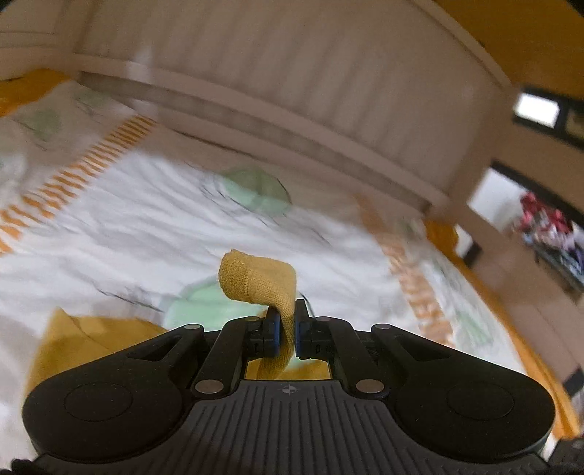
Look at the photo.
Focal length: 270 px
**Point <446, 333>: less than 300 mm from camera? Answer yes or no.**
No.

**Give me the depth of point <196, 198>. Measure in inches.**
About 21.8 in.

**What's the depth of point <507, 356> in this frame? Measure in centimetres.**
About 49.2 cm.

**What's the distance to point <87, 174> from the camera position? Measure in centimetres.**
About 43.4 cm.

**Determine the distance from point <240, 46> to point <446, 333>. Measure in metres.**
About 1.042 m.

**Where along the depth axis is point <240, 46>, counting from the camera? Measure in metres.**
About 0.753 m.

